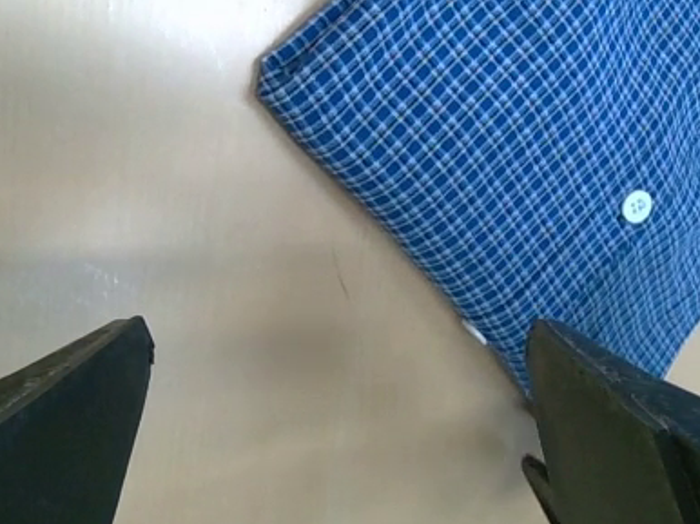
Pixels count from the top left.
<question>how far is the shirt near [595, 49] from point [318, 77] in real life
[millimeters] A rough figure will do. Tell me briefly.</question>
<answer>My estimate is 111 mm.</answer>
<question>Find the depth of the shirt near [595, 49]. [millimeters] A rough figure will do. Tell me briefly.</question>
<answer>About 251 mm.</answer>
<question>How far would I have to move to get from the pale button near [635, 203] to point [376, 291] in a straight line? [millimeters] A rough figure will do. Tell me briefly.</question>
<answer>Straight line: 112 mm.</answer>
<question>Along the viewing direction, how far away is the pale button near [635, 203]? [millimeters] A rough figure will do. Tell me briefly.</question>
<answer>Looks like 279 mm.</answer>
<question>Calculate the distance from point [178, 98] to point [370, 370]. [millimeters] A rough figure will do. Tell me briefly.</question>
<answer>About 122 mm.</answer>
